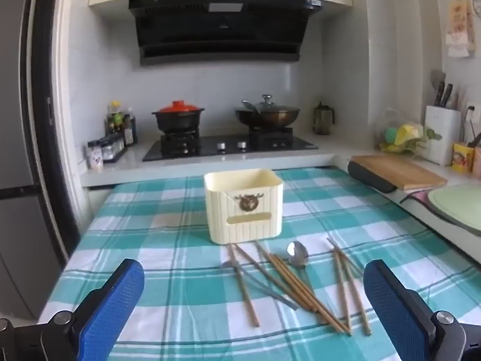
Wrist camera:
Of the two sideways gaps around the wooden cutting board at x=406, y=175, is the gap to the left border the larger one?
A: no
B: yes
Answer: B
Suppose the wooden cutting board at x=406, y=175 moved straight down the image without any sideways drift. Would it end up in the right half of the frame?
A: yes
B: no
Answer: A
